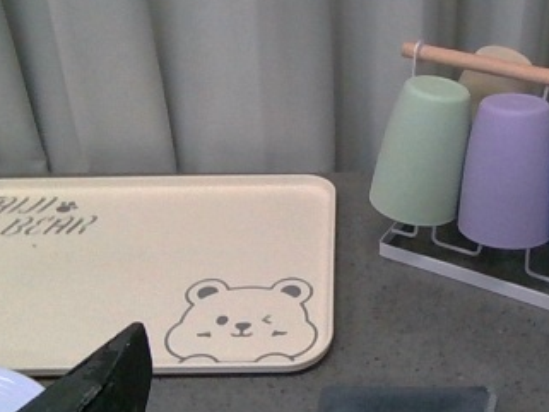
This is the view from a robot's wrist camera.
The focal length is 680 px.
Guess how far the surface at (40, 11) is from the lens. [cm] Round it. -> Approximately 71cm
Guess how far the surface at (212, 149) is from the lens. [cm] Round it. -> Approximately 76cm
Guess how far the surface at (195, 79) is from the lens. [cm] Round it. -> Approximately 72cm
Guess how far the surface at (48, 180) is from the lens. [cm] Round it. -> Approximately 78cm
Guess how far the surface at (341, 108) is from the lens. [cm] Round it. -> Approximately 75cm
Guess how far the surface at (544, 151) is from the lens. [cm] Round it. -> Approximately 48cm
